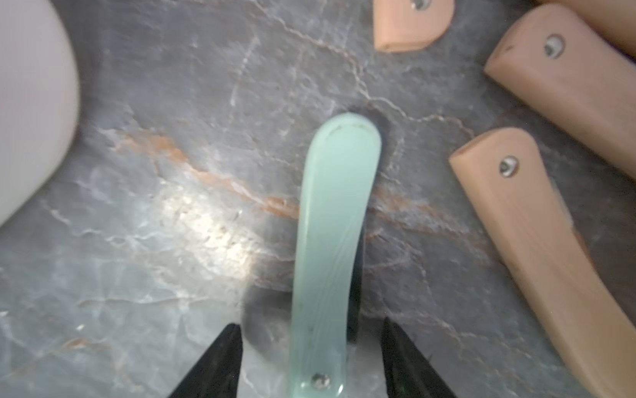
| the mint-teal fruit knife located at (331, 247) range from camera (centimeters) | 8.5 |
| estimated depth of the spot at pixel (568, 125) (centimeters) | 7.8 |
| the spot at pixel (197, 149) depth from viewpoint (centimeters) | 8.6 |
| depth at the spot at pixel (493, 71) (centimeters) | 7.6 |
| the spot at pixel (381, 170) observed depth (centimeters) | 8.6 |
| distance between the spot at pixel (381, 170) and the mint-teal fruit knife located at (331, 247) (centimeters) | 2.9 |
